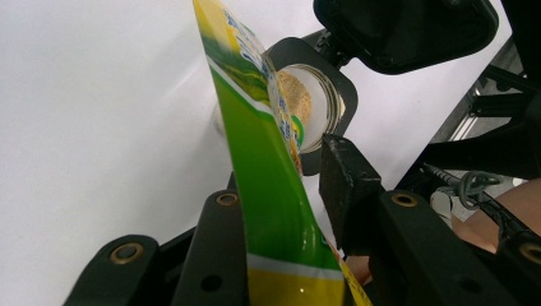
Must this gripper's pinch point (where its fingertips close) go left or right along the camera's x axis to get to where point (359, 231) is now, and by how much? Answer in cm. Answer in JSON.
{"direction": "right", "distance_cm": 1.7}

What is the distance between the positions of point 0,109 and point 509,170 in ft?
1.958

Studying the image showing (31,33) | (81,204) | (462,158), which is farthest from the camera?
(462,158)

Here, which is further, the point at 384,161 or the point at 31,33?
the point at 384,161

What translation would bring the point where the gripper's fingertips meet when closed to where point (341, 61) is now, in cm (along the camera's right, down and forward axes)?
(3.7, -6.3, 7.3)

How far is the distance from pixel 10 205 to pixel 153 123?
0.367 feet

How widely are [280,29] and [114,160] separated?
17.9 centimetres

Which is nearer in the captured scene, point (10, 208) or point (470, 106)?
point (10, 208)

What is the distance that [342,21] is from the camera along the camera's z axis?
0.525ft

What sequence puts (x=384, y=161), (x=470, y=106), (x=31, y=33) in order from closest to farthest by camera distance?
(x=31, y=33) < (x=384, y=161) < (x=470, y=106)

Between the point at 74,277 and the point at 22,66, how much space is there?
6.24 inches

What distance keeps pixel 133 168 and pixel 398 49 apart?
20.7 cm

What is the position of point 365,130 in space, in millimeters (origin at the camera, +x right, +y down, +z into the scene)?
(104, -25, 303)

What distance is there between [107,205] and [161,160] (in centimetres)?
5.4

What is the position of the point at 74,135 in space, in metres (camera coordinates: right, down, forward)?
(-0.144, -0.013, 0.202)

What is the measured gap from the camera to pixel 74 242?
0.212 metres

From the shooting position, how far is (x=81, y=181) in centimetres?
20.8

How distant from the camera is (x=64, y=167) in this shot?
203 mm

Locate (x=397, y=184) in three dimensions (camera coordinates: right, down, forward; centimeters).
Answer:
(16.3, 4.0, 35.5)

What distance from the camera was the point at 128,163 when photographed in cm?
21.8

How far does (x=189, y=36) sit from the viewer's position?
223 mm

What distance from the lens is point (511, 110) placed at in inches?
47.51

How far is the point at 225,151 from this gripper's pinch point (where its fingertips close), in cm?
14.5

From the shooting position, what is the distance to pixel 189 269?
55mm

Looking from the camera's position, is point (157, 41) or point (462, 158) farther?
point (462, 158)

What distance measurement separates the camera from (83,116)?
20.3 cm

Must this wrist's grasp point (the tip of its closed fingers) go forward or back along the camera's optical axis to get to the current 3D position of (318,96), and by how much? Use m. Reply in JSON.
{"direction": "forward", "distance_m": 0.086}
